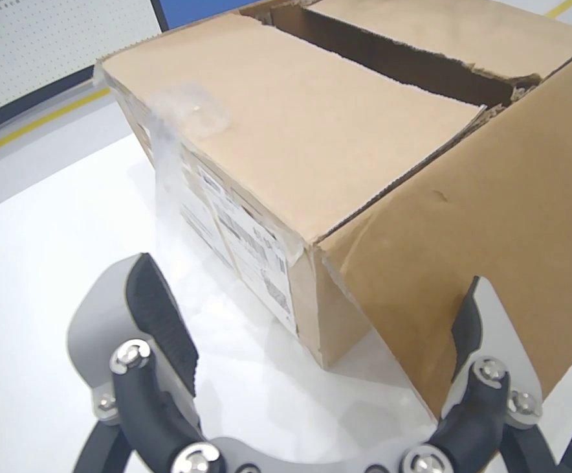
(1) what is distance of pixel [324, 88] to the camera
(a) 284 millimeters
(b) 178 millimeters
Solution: (b)
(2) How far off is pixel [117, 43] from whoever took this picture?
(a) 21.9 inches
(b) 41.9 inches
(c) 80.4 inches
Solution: (c)
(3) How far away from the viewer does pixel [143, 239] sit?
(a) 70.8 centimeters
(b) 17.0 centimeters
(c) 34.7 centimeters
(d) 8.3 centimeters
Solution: (c)
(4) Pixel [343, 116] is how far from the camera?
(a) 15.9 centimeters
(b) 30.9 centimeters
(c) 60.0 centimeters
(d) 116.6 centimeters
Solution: (a)
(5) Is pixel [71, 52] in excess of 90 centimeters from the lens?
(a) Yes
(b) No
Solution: (a)
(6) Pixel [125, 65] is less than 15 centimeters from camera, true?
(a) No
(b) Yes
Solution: (a)
